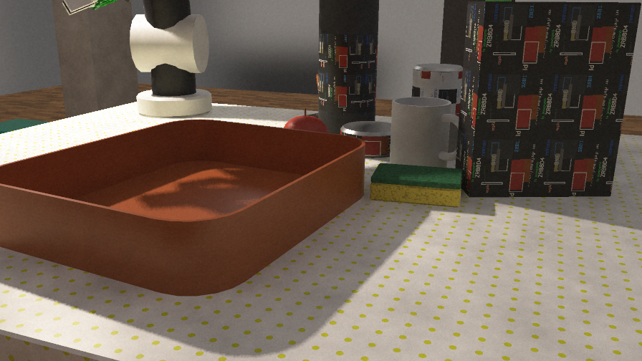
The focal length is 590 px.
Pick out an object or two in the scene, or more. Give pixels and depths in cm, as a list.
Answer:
- mug (421, 132): 70.6 cm
- sponge (417, 185): 60.0 cm
- box (544, 97): 60.0 cm
- bin (180, 189): 64.0 cm

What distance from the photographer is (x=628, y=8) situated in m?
0.58

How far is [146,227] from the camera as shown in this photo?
1.343ft

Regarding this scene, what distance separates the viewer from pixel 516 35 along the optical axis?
0.58 m

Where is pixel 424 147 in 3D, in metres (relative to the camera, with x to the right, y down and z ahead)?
(0.125, -0.039, 0.712)

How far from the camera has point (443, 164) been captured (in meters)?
0.73

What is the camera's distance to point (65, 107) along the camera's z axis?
8.063ft

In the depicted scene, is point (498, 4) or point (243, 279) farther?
point (498, 4)

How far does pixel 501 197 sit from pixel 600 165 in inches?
4.31

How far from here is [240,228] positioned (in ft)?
1.39

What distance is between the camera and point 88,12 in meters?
2.29

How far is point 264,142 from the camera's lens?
0.71 m

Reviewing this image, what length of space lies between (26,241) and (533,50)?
1.629 feet

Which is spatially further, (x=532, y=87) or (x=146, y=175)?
(x=146, y=175)

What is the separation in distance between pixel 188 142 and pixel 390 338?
1.499ft

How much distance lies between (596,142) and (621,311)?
266mm

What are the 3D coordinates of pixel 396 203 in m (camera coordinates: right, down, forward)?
(0.079, 0.023, 0.611)

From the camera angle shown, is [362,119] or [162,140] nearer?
[162,140]
